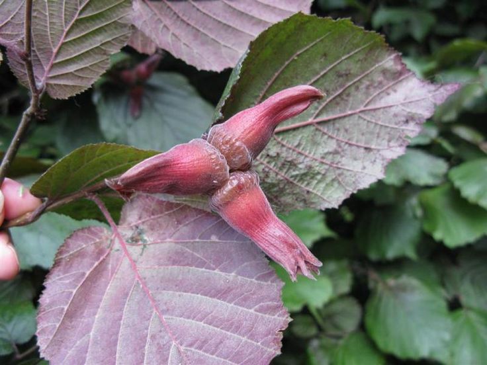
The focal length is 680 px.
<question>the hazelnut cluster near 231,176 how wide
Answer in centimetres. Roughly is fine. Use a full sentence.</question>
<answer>A gripper closing on the hazelnut cluster near 231,176 needs an opening of about 7 centimetres.</answer>
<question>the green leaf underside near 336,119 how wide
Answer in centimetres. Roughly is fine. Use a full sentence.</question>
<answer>A gripper closing on the green leaf underside near 336,119 needs an opening of about 8 centimetres.</answer>
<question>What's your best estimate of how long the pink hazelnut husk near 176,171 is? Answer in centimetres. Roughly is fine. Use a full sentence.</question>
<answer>In real life, the pink hazelnut husk near 176,171 is about 4 centimetres long.</answer>
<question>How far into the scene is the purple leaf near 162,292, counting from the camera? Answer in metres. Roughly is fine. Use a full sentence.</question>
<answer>The z-distance from the camera to the purple leaf near 162,292 is 0.27 metres.</answer>
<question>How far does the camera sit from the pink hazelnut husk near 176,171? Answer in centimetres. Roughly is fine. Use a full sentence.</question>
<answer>The estimated depth of the pink hazelnut husk near 176,171 from the camera is 25 centimetres.</answer>
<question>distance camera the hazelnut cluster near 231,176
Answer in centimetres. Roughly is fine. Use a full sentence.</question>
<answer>The depth of the hazelnut cluster near 231,176 is 25 centimetres.</answer>
